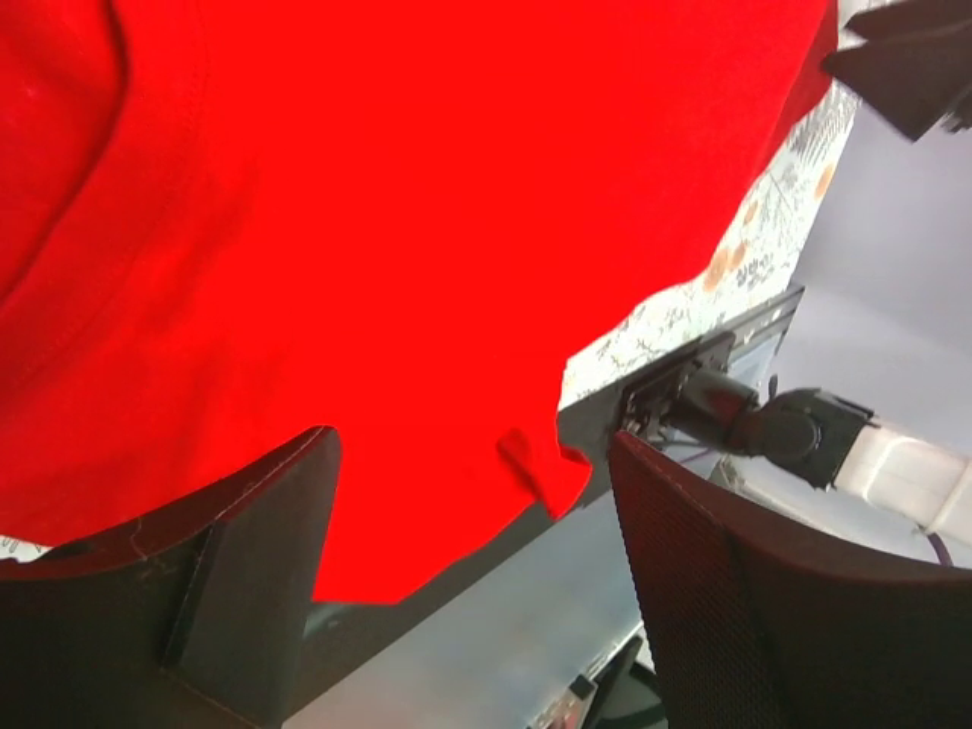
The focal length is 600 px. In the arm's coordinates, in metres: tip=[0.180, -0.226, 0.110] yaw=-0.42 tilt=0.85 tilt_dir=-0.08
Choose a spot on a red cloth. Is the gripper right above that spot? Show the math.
Red cloth: at (359, 219)
Spot straight below the gripper: (275, 316)
Error right in the image ~ 0.037 m
Error up in the image ~ 0.023 m
Image right, in the arm's axes = (cos(yaw), sin(yaw)) = (cos(-0.42), sin(-0.42)) = (0.913, -0.408)
Image up, in the arm's axes = (-sin(yaw), cos(yaw)) = (0.408, 0.913)
Move = error right * image right + error up * image up = 0.037 * (0.913, -0.408) + 0.023 * (0.408, 0.913) = (0.043, 0.006) m
New position = tip + move = (0.180, -0.226) + (0.043, 0.006) = (0.223, -0.220) m
Length of the move = sqrt(0.043**2 + 0.006**2) = 0.043 m
Lined up (within 0.02 m)? 0.043 >= 0.02, so no
